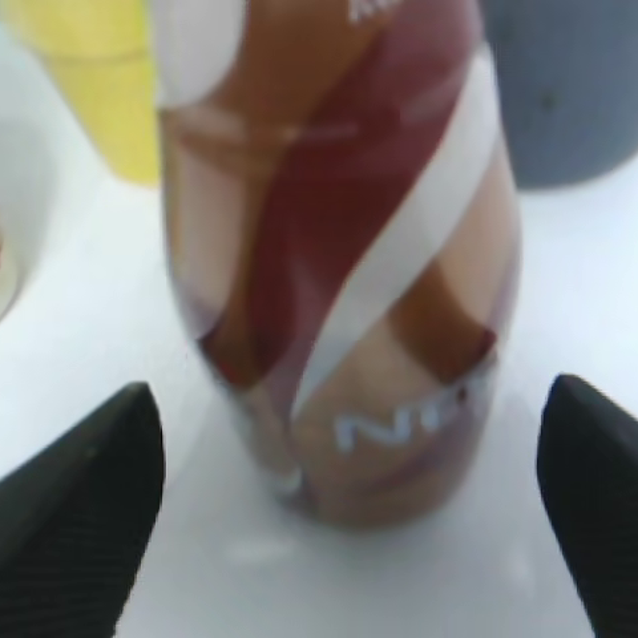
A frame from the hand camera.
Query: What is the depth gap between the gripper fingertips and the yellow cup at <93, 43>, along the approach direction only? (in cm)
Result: about 7.6 cm
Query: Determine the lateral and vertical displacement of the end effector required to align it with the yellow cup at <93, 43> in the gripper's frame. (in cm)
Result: left 6.3 cm / up 6.3 cm
